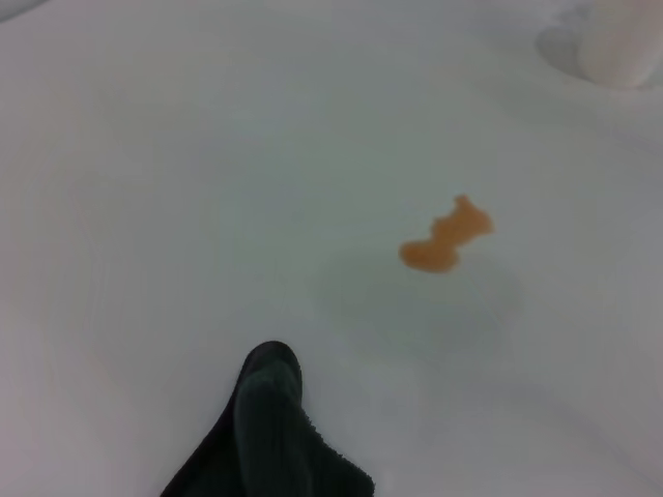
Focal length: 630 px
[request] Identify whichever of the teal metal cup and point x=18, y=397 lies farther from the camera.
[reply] I don't see a teal metal cup.
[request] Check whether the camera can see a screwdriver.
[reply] No
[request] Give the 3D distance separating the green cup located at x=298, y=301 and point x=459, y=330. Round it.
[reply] I don't see any green cup in this image.
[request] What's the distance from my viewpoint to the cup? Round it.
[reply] 43cm
